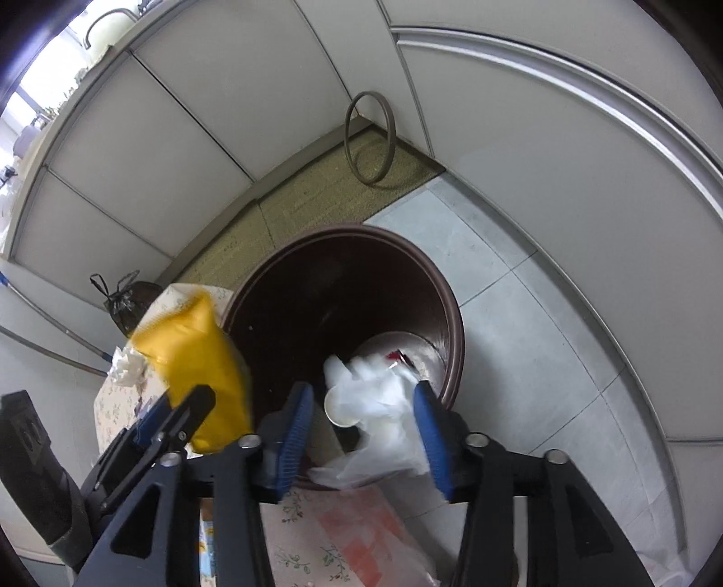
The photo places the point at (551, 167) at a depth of 23.8 centimeters.
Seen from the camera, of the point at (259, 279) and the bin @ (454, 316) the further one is the point at (259, 279).
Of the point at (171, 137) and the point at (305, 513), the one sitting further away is the point at (171, 137).
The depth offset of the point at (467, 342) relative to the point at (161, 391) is 11.7 centimeters.
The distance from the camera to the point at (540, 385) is 38.9 centimeters.
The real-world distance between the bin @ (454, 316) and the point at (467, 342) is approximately 28.8 centimeters.
